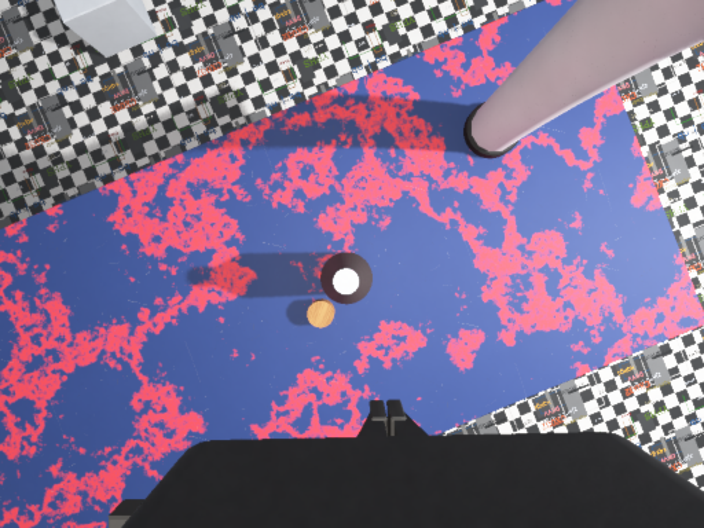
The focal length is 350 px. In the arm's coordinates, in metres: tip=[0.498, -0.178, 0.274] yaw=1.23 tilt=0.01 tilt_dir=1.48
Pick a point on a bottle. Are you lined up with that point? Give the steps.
Bottle: at (347, 278)
Going straight down, the gripper lands at: (359, 297)
Error right in the picture ≈ -0.016 m
Error up in the picture ≈ 0.030 m
Picture right, in the arm's axes = (cos(yaw), sin(yaw)) = (cos(1.23), sin(1.23)) = (0.334, 0.942)
Picture up, in the arm's axes = (-sin(yaw), cos(yaw)) = (-0.942, 0.334)
Move = error right × picture right + error up × picture up = -0.016 × (0.334, 0.942) + 0.030 × (-0.942, 0.334) = (-0.034, -0.005) m
Target = tip + move = (0.498, -0.178) + (-0.034, -0.005) = (0.464, -0.183) m
Distance to move = √((-0.034)² + (-0.005)²) = 0.034 m
Lined up (within 0.02 m)? 0.034 ≥ 0.02, so no
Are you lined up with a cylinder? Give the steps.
Cylinder: at (321, 312)
Going straight down, the gripper lands at: (359, 297)
Error right in the picture ≈ -0.061 m
Error up in the picture ≈ -0.035 m
Picture right, in the arm's axes = (cos(yaw), sin(yaw)) = (cos(1.23), sin(1.23)) = (0.334, 0.942)
Picture up, in the arm's axes = (-sin(yaw), cos(yaw)) = (-0.942, 0.334)
Move = error right × picture right + error up × picture up = -0.061 × (0.334, 0.942) + (-0.035) × (-0.942, 0.334) = (0.013, -0.069) m
Target = tip + move = (0.498, -0.178) + (0.013, -0.069) = (0.511, -0.247) m
Distance to move = √(0.013² + (-0.069)²) = 0.070 m
Lined up (within 0.02 m)? 0.070 ≥ 0.02, so no
